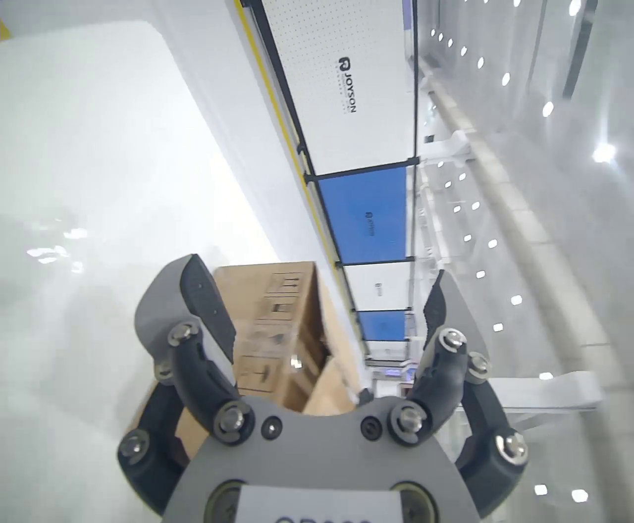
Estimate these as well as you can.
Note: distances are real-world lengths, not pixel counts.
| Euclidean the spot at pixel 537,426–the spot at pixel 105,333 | 10.00 m |
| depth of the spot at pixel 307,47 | 1.71 m |
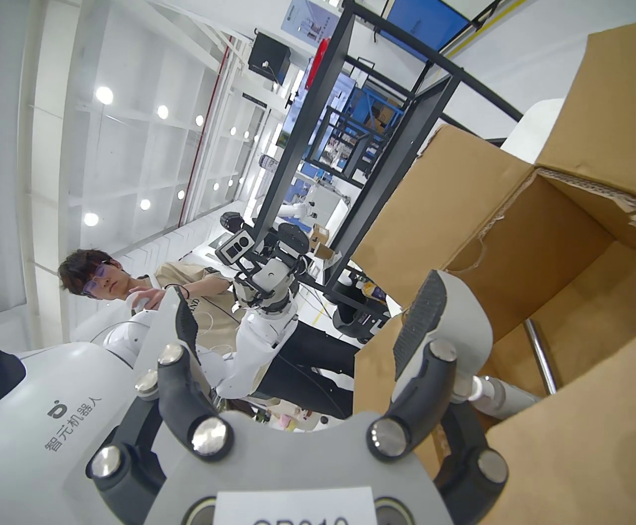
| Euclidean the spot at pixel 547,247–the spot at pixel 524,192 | 0.08 m |
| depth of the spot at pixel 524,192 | 0.25 m |
